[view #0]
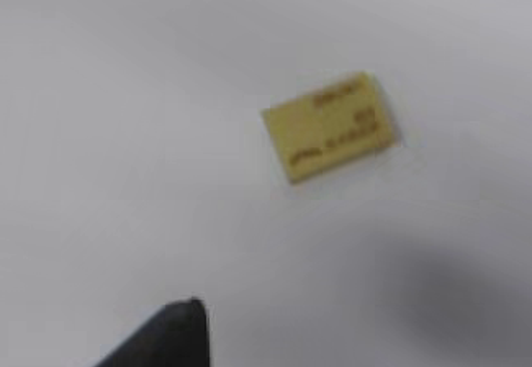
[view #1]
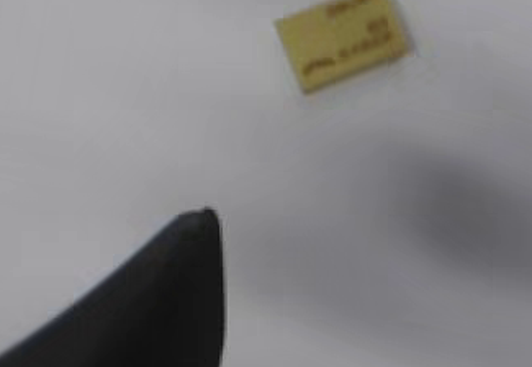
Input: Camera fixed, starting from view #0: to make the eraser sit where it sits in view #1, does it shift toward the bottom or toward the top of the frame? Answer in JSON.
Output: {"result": "toward the top"}
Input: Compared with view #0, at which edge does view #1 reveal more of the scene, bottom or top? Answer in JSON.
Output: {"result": "bottom"}
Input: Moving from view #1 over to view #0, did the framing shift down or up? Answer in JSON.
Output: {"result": "up"}
